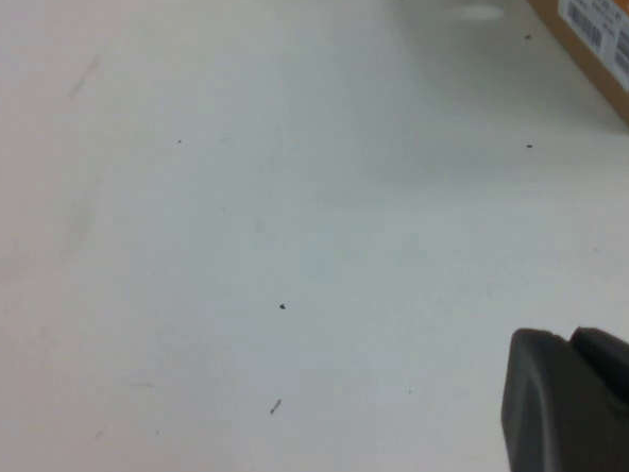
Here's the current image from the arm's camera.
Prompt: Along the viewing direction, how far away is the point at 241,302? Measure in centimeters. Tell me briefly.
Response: Somewhere near 29.1 cm.

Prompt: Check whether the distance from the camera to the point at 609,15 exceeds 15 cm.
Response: Yes.

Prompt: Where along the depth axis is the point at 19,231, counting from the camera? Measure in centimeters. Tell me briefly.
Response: 34.5 cm, roughly.

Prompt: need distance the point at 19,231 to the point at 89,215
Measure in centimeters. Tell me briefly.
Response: Somewhere around 3.7 cm.

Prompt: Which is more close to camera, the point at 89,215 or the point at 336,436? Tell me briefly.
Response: The point at 336,436, by the look of it.

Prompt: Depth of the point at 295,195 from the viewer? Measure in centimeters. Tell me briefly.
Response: The depth is 34.4 cm.

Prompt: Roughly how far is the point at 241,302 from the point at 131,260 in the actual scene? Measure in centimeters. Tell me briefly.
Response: That's roughly 6.6 cm.

